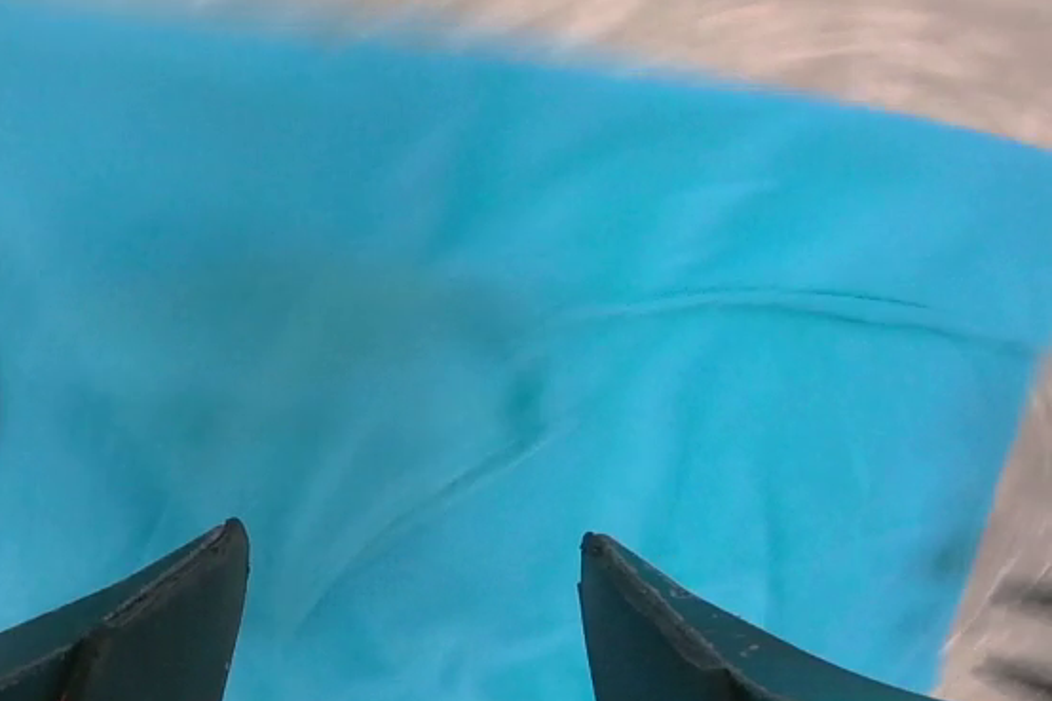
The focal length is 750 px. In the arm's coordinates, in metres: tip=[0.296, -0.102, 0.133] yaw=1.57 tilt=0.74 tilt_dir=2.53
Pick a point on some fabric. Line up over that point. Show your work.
Fabric: pixel (420, 314)
Spot straight below the gripper: (268, 418)
Gap right in the image ~ 0.055 m
Gap up in the image ~ 0.032 m
Image right, in the arm's axes = (cos(yaw), sin(yaw)) = (cos(1.57), sin(1.57)) = (0.001, 1.000)
Image up, in the arm's axes = (-sin(yaw), cos(yaw)) = (-1.000, 0.001)
Move = gap right * image right + gap up * image up = 0.055 * (0.001, 1.000) + 0.032 * (-1.000, 0.001) = (-0.032, 0.055) m
New position = tip + move = (0.296, -0.102) + (-0.032, 0.055) = (0.264, -0.047) m
Distance to move = sqrt((-0.032)**2 + 0.055**2) = 0.064 m
Lined up already (within 0.02 m)? 0.064 >= 0.02, so no
